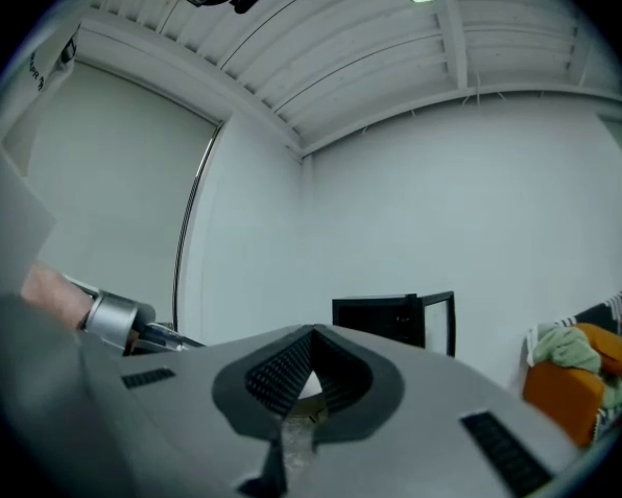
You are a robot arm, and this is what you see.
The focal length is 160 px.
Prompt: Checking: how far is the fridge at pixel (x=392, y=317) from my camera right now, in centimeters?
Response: 63.2

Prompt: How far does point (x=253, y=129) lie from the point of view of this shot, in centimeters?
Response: 122.5

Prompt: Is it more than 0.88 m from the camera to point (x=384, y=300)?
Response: Nope

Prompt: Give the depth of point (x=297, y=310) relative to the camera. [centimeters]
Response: 143.5

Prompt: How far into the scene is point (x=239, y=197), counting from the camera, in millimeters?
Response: 1088

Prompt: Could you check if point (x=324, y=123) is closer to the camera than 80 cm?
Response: Nope

